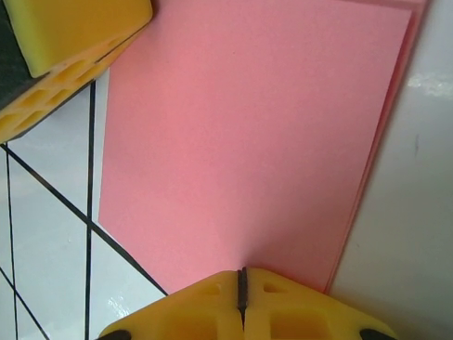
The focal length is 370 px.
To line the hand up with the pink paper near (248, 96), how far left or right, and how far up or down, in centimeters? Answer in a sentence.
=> To line the gripper up with the pink paper near (248, 96), it should move 0.1cm to the right and 4.6cm up.
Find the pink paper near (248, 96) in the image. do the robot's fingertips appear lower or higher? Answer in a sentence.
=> The robot's fingertips are lower in the image.
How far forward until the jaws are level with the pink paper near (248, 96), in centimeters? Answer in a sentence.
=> The fingertips would draw level with the pink paper near (248, 96) after a forward move of 1.6cm.
